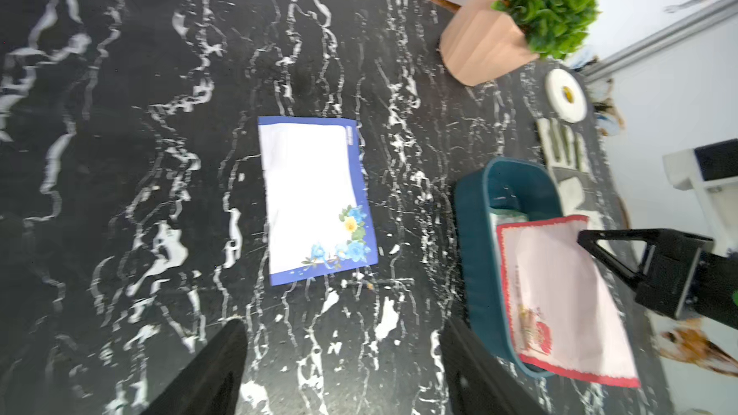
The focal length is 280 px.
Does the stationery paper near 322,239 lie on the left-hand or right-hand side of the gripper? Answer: left
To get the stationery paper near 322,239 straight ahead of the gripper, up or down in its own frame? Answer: down
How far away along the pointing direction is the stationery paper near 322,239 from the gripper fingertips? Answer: approx. 17.4 cm
